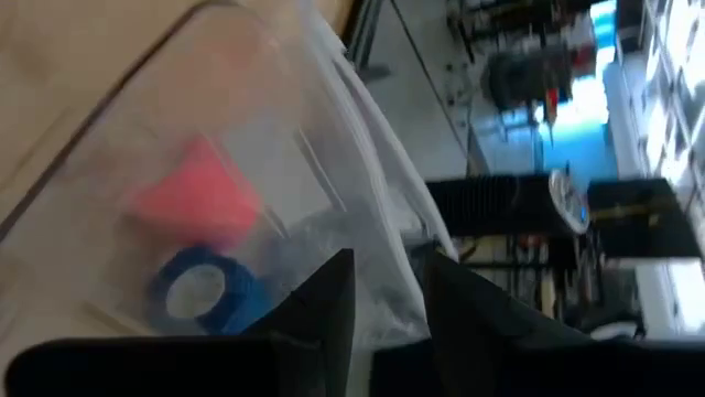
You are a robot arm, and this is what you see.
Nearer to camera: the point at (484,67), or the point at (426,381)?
point at (426,381)

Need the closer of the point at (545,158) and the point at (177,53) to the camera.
point at (177,53)

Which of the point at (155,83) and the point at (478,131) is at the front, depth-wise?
point at (155,83)

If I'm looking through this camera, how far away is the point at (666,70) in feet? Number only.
13.0

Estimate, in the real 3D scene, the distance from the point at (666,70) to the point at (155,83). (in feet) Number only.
17.6

